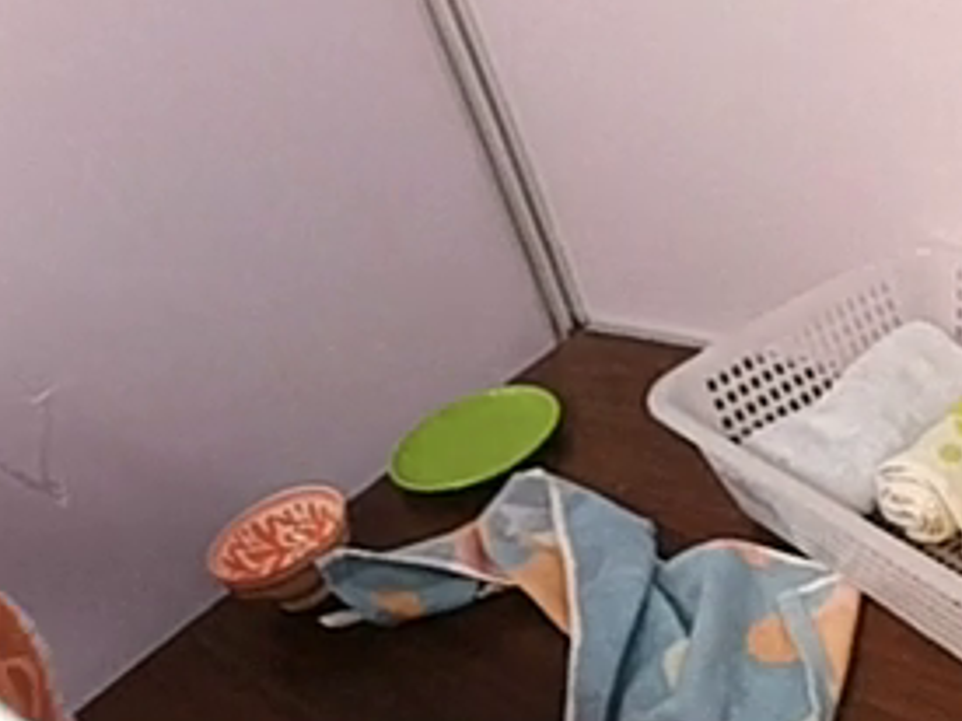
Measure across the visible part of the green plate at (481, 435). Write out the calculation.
Actual size ≈ 15.2 cm
Edges: (393, 480), (555, 399)
Apparent size = √((555 − 393)² + (480 − 399)²) = 181 px
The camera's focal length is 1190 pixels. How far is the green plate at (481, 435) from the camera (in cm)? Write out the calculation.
Depth = focal length × actual size / apparent size = 1190 × 15.2 / 181 = 99.9 cm
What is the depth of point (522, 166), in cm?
108.7
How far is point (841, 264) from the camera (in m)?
0.872
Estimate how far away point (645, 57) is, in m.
0.893
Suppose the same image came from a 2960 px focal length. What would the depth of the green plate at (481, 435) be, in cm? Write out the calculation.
Depth = focal length × actual size / apparent size = 2960 × 15.2 / 181 = 248.6 cm
